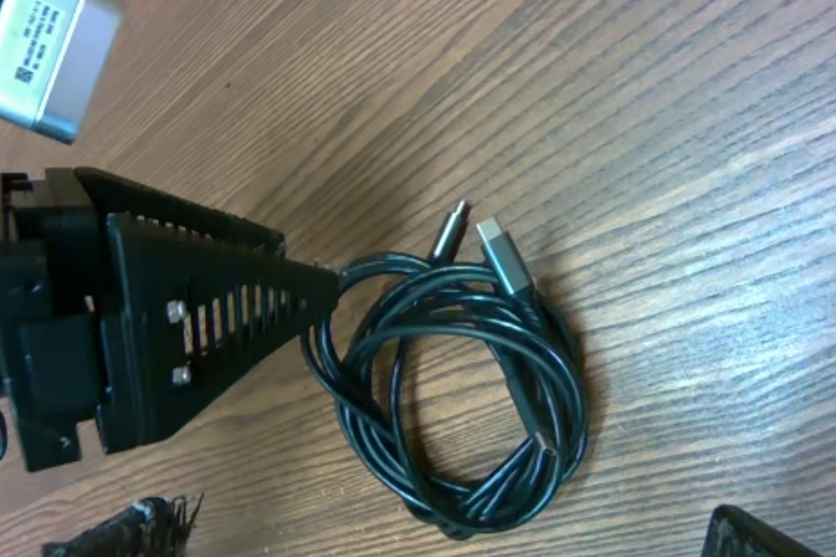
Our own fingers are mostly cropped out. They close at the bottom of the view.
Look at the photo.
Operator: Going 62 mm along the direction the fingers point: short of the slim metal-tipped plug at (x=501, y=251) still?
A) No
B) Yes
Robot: B) Yes
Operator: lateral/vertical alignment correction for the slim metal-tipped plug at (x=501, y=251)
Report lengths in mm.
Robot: Right by 19 mm and up by 1 mm.
